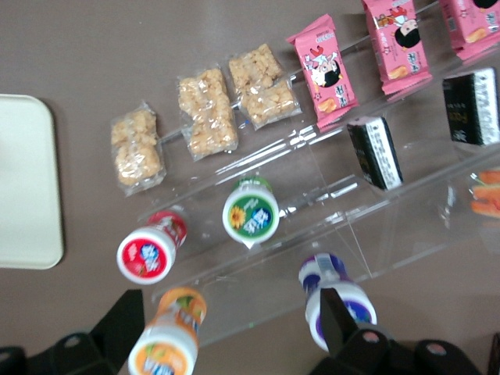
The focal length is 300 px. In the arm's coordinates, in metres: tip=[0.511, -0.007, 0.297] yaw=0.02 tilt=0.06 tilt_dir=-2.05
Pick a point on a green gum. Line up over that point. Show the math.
Green gum: at (251, 212)
Spot straight below the gripper: (248, 217)
Error right in the picture ≈ 0.003 m
Error up in the picture ≈ 0.005 m
Picture right, in the arm's axes = (cos(yaw), sin(yaw)) = (cos(0.02), sin(0.02)) = (1.000, 0.020)
Picture up, in the arm's axes = (-sin(yaw), cos(yaw)) = (-0.020, 1.000)
Move = error right · picture right + error up · picture up = 0.003 · (1.000, 0.020) + 0.005 · (-0.020, 1.000) = (0.003, 0.005) m
Goal = tip + move = (0.511, -0.007) + (0.003, 0.005) = (0.514, -0.002) m
Length of the move = √(0.003² + 0.005²) = 0.006 m
Lined up before the move (within 0.02 m)? 0.006 < 0.02, so yes
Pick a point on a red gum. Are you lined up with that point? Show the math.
Red gum: at (148, 252)
Spot straight below the gripper: (248, 217)
Error right in the picture ≈ -0.099 m
Error up in the picture ≈ -0.034 m
Picture right, in the arm's axes = (cos(yaw), sin(yaw)) = (cos(0.02), sin(0.02)) = (1.000, 0.020)
Picture up, in the arm's axes = (-sin(yaw), cos(yaw)) = (-0.020, 1.000)
Move = error right · picture right + error up · picture up = -0.099 · (1.000, 0.020) + (-0.034) · (-0.020, 1.000) = (-0.098, -0.036) m
Goal = tip + move = (0.511, -0.007) + (-0.098, -0.036) = (0.413, -0.043) m
Length of the move = √((-0.098)² + (-0.036)²) = 0.104 m
Lined up (within 0.02 m)? 0.104 ≥ 0.02, so no
